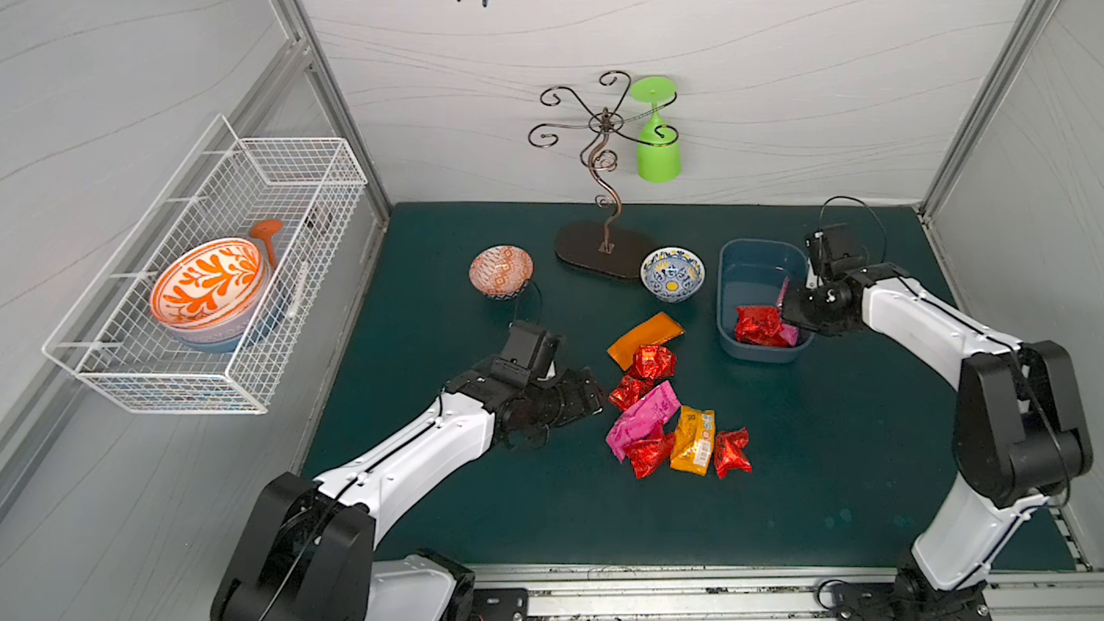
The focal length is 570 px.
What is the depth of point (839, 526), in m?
0.829
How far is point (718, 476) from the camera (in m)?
0.857
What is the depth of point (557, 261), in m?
1.155
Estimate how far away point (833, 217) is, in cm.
76.8
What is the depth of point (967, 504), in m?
0.566
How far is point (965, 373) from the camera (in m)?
0.512
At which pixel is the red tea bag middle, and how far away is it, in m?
(629, 388), 0.942 m
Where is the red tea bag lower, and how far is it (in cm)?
(650, 453), 86.5 cm
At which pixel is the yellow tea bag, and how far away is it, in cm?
(694, 439), 87.9 cm
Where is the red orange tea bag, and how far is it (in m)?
(652, 360), 0.968 m
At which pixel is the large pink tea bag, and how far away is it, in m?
(657, 407), 0.907 m
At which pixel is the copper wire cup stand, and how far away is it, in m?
(606, 251), 1.148 m
